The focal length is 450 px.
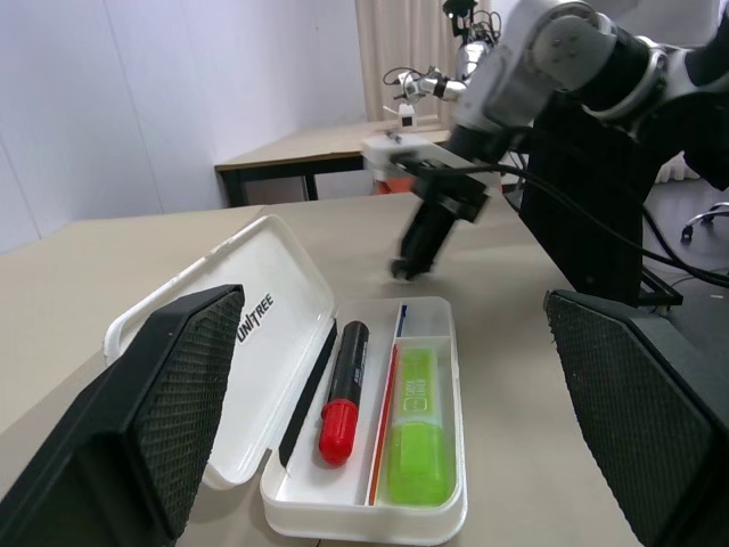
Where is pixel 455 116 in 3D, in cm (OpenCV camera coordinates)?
(7.7, -13.2, 37.3)

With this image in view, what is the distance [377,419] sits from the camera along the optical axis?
0.798ft

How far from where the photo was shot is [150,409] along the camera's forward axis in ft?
0.20

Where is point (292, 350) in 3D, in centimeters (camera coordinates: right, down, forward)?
(-4.4, 4.7, 28.1)

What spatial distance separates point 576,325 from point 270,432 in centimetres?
17.0

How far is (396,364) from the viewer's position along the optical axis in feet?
0.90

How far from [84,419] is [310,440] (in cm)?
18.8

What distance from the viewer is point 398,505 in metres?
0.18

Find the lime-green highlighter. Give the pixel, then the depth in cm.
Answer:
(418, 426), 21.7 cm

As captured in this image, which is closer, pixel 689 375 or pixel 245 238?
pixel 689 375

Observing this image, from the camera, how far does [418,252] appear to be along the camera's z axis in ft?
1.29

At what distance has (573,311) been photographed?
91mm

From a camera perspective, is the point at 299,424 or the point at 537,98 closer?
the point at 299,424

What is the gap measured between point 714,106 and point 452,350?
254 mm

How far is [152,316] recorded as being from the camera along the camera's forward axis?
0.254 feet

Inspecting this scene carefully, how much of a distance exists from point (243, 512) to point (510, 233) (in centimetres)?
41.6

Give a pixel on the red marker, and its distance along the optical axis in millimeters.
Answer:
(341, 392), 248 millimeters

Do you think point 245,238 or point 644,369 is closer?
point 644,369

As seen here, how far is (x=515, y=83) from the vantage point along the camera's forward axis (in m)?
0.32
